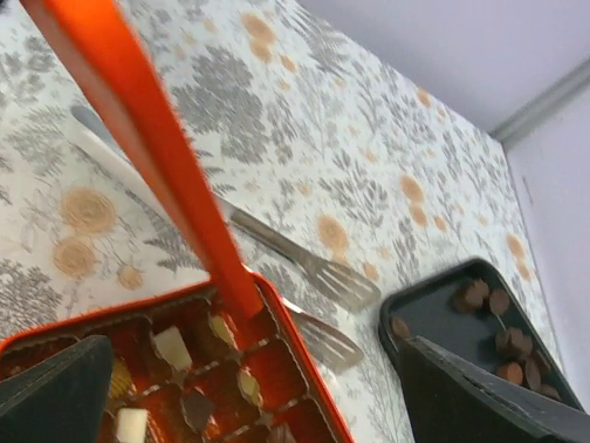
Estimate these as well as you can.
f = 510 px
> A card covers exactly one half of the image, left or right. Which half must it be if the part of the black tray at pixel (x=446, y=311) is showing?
left
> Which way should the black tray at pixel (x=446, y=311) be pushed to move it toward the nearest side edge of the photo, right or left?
right
